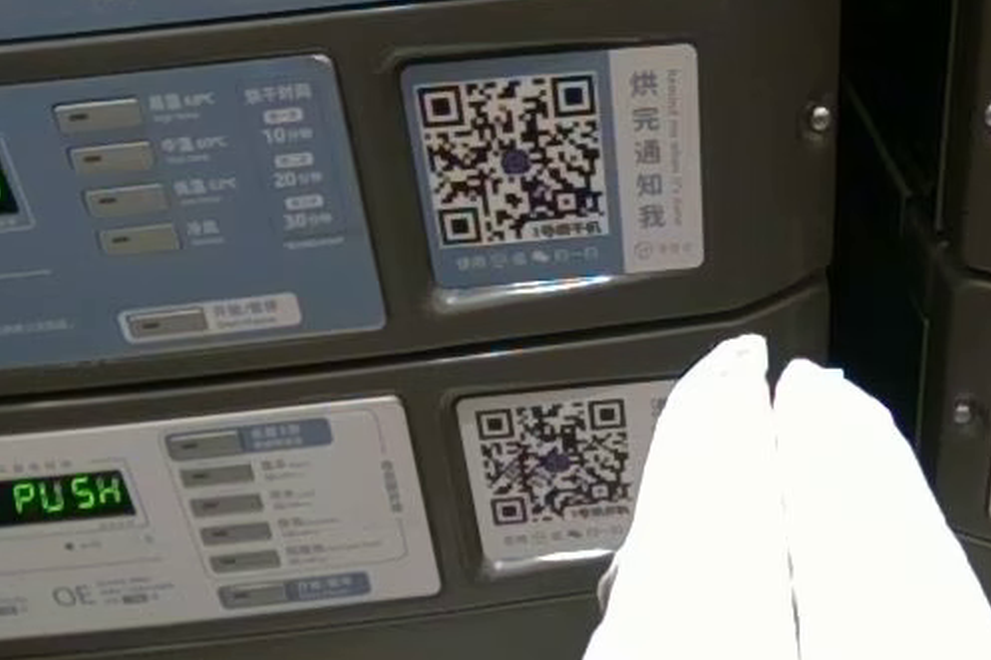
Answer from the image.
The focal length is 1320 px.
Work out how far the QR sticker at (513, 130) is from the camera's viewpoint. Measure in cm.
About 45.1 centimeters.
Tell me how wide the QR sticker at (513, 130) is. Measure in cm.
About 6.2 centimeters.
